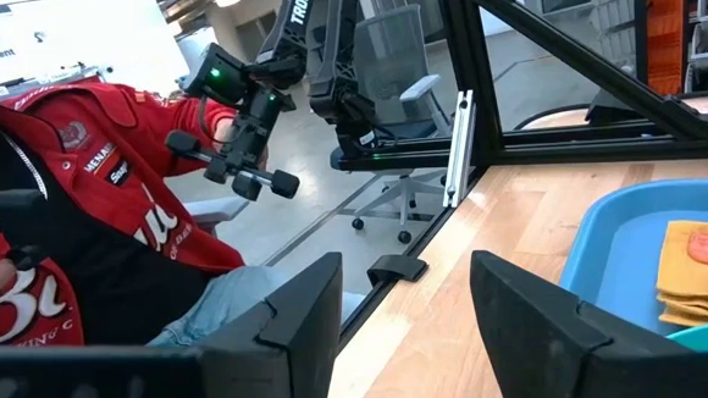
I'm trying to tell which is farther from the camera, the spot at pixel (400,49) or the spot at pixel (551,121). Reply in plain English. Of the spot at pixel (400,49) and the spot at pixel (551,121), the more distant from the viewpoint is the spot at pixel (400,49).
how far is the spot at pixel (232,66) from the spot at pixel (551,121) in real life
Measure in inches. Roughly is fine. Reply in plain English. The actual distance between the spot at pixel (551,121) and the spot at pixel (232,66) is close to 18 in.
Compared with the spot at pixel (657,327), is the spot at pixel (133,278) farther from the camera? yep
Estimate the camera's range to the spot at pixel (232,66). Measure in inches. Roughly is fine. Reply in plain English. The spot at pixel (232,66) appears at a camera distance of 20 in.
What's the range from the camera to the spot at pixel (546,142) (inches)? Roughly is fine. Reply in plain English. The spot at pixel (546,142) lies at roughly 20 in from the camera.
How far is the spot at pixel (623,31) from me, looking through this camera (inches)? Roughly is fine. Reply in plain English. Along the camera's viewing axis, the spot at pixel (623,31) is 84 in out.
